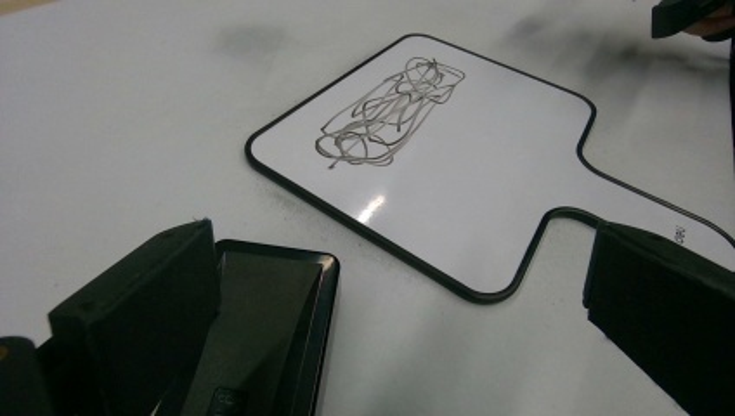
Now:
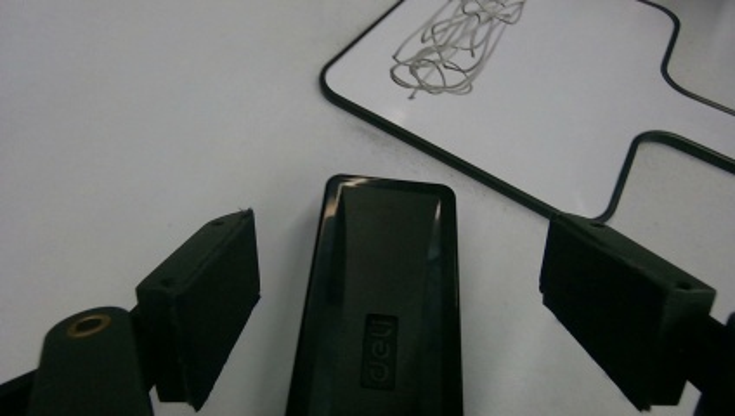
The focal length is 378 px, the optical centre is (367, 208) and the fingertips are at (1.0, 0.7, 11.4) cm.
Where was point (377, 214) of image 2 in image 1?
[253, 280]
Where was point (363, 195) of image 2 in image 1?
[243, 261]
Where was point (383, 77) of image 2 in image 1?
[308, 147]
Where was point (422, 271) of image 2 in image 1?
[286, 342]
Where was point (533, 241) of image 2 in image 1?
[432, 315]
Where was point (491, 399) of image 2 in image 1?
out of view
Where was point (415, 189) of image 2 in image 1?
[298, 257]
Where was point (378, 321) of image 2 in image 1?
[226, 396]
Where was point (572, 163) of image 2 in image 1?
[481, 236]
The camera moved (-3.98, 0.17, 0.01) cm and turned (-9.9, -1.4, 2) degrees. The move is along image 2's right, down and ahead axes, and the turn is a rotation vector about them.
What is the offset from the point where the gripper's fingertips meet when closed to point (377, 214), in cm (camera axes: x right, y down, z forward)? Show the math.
Same point in image 1: (253, 280)
Lens distortion: small
Corrected for the turn = (253, 280) rotated by (9.9, 1.4, -2) degrees = (266, 217)
Shift in x = 266 - 377 = -111 px
Pixels from centre = 266 - 367 = -101 px
Depth = (focal length · move right - pixels from centre · move ahead) / shift = (378 · (-3.98) - (-101) · 0.01) / (-111) = (-1504.44 - (-1.01)) / (-111) = -1503.43 / (-111) = 13.5 cm
Right of the camera = (x - centre x) · depth / focal length = (377 - 367) · 13.5 / 378 = 0.4 cm
Down from the camera = (y - centre y) · depth / focal length = (214 - 208) · 13.5 / 378 = 0.2 cm
From the fingertips = (right, down, depth) - fingertips = (0.4, 0.2, 13.5) - (1.0, 0.7, 11.4) = (-0.6, -0.5, 2.1) cm
Between the fingers? no
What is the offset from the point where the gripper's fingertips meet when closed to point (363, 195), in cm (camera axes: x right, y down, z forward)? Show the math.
Same point in image 1: (243, 261)
Lens distortion: small
Corrected for the turn = (243, 261) rotated by (9.9, 1.4, -2) degrees = (255, 199)
Shift in x = 255 - 363 = -108 px
Pixels from centre = 255 - 367 = -112 px
Depth = (focal length · move right - pixels from centre · move ahead) / shift = (378 · (-3.98) - (-112) · 0.01) / (-108) = (-1504.44 - (-1.12)) / (-108) = -1503.32 / (-108) = 13.9 cm
Right of the camera = (x - centre x) · depth / focal length = (363 - 367) · 13.9 / 378 = -0.1 cm
Down from the camera = (y - centre y) · depth / focal length = (195 - 208) · 13.9 / 378 = -0.5 cm
From the fingertips = (right, down, depth) - fingertips = (-0.1, -0.5, 13.9) - (1.0, 0.7, 11.4) = (-1.1, -1.2, 2.5) cm
Between the fingers? no
